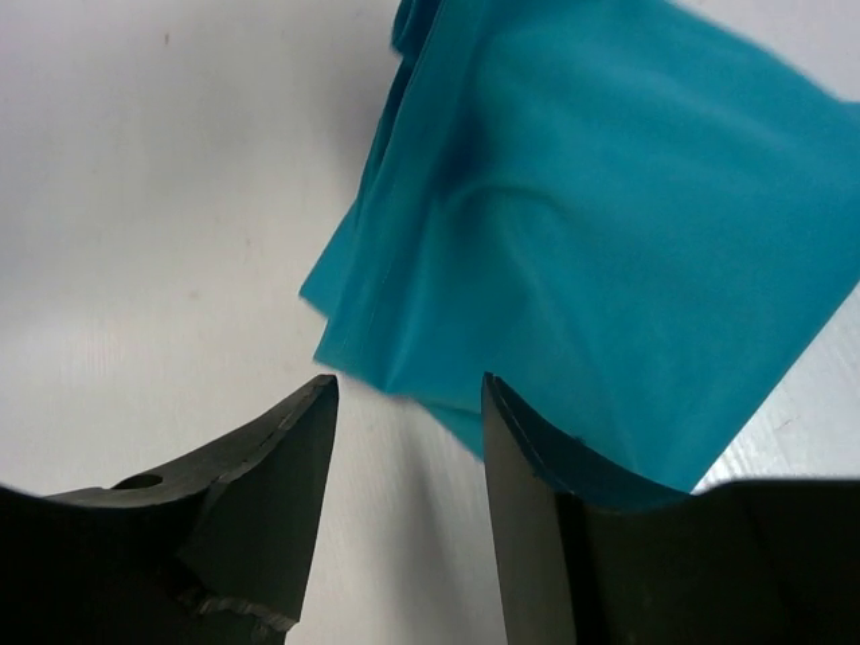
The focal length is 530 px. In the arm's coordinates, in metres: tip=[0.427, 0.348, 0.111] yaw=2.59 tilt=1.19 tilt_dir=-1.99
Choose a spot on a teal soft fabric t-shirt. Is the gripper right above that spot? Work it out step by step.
Teal soft fabric t-shirt: pixel (605, 215)
Where the gripper would land: (469, 416)
Offset right in the image: about 0.059 m
Offset up in the image: about 0.073 m
Image right, in the arm's axes = (cos(yaw), sin(yaw)) = (cos(2.59), sin(2.59)) = (-0.852, 0.524)
Image up, in the arm's axes = (-sin(yaw), cos(yaw)) = (-0.524, -0.852)
Move = offset right * image right + offset up * image up = 0.059 * (-0.852, 0.524) + 0.073 * (-0.524, -0.852) = (-0.089, -0.031) m
Goal = tip + move = (0.427, 0.348) + (-0.089, -0.031) = (0.338, 0.317) m
Distance to move = sqrt((-0.089)^2 + (-0.031)^2) = 0.094 m
Lined up (within 0.02 m)? 0.094 >= 0.02, so no
